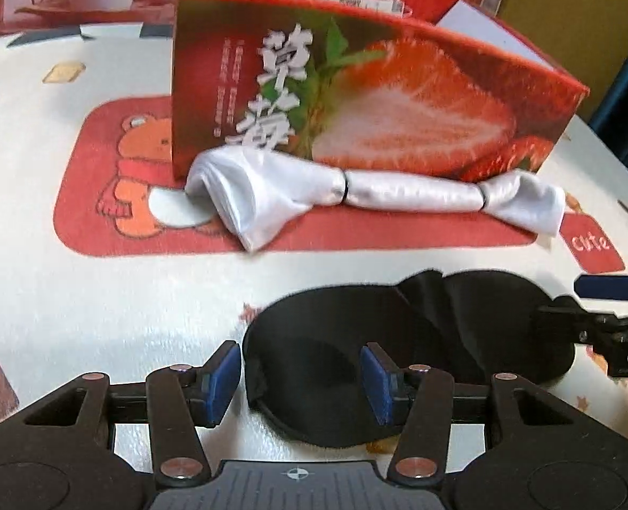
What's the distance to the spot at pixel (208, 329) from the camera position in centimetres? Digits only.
18.5
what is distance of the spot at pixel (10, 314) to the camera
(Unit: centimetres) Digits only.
15.8
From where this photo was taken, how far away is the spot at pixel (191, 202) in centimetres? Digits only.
23.5
